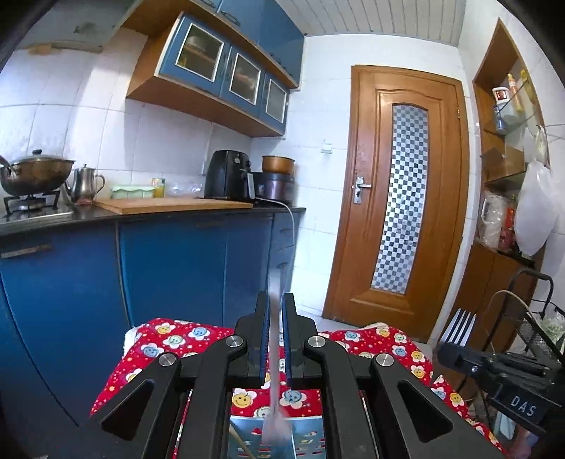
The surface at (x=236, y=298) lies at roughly 105 centimetres from the camera.
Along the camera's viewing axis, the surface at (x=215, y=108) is 100 centimetres out.
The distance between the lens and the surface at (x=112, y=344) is 47 centimetres.
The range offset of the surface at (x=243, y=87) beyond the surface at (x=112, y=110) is 34 centimetres.
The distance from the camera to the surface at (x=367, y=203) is 132 centimetres.
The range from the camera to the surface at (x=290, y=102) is 146 centimetres.
